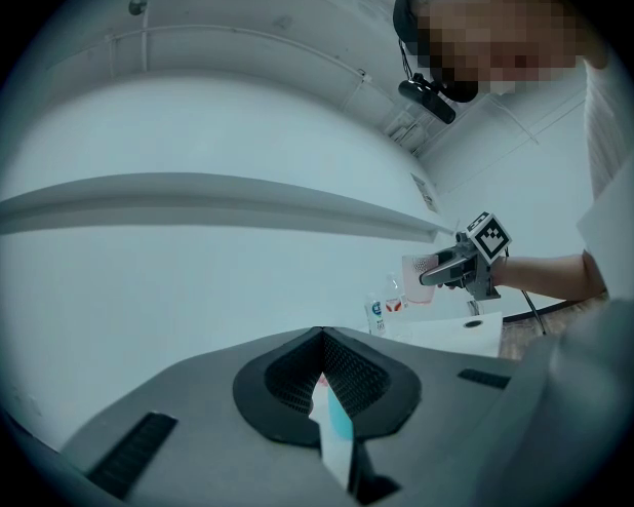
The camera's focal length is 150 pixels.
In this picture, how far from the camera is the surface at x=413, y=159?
2.155 metres
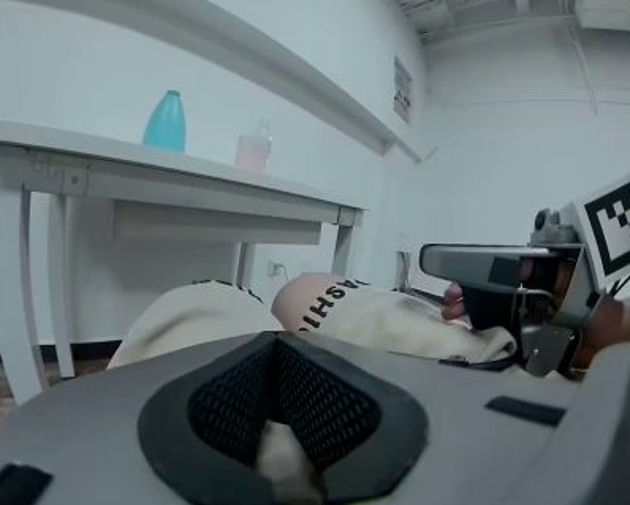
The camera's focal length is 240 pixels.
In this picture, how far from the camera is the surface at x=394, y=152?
2.051 metres
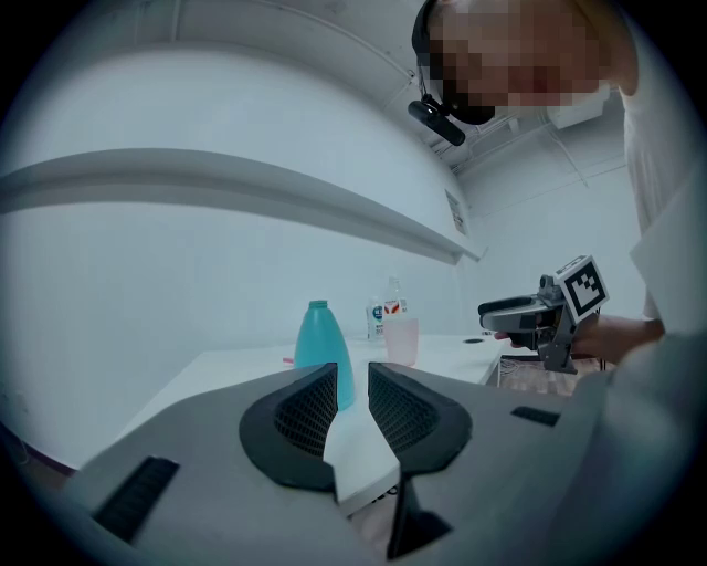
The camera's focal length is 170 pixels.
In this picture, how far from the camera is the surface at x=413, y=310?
1.154 metres
